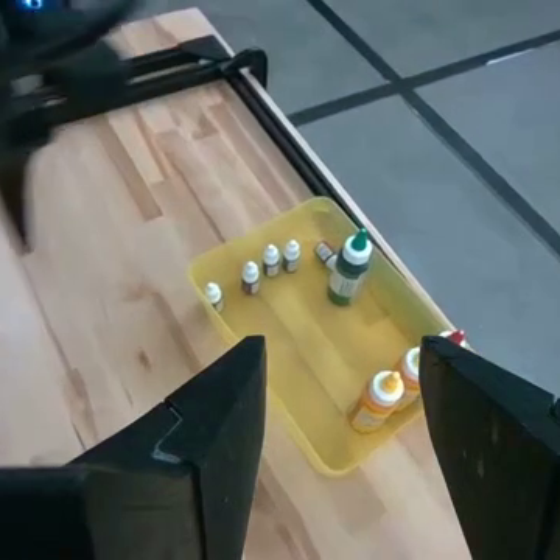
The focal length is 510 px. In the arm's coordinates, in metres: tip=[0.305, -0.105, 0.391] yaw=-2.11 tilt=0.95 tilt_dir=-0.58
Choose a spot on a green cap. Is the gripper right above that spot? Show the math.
Green cap: pixel (358, 243)
Spot straight below the gripper: (289, 550)
Offset right in the image ~ 0.059 m
Offset up in the image ~ 0.260 m
Image right, in the arm's axes = (cos(yaw), sin(yaw)) = (cos(-2.11), sin(-2.11)) = (-0.513, -0.858)
Image up, in the arm's axes = (-sin(yaw), cos(yaw)) = (0.858, -0.513)
Move = offset right * image right + offset up * image up = 0.059 * (-0.513, -0.858) + 0.260 * (0.858, -0.513) = (0.193, -0.184) m
Target = tip + move = (0.305, -0.105) + (0.193, -0.184) = (0.498, -0.289) m
Distance to move = sqrt(0.193**2 + (-0.184)**2) = 0.267 m
Lined up (within 0.02 m)? 0.267 >= 0.02, so no
